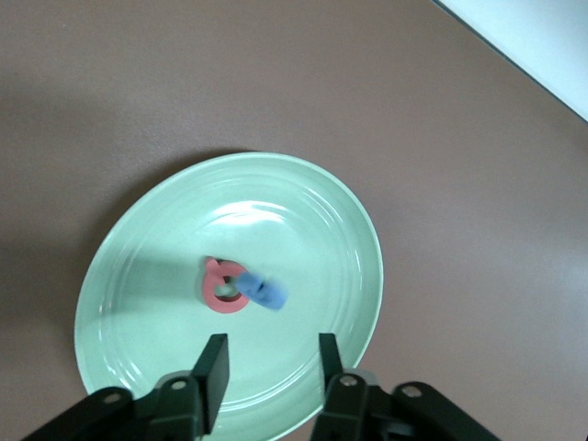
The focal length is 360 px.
For the log: distance between the blue letter @ [265, 290] and the pink-red letter @ [220, 287]? Answer: 3.0 cm
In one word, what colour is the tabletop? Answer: Brown
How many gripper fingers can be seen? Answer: There are two gripper fingers.
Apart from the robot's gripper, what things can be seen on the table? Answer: A plate, a pink ring-shaped piece and a small blue piece.
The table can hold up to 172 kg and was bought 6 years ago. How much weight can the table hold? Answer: The table can hold up to 172 kg.
How far does the surface at [18, 238] lie from the point of view of this shot? Answer: 17.6 cm
Camera-to-blue letter @ [265, 290] range? Answer: 23.8 cm
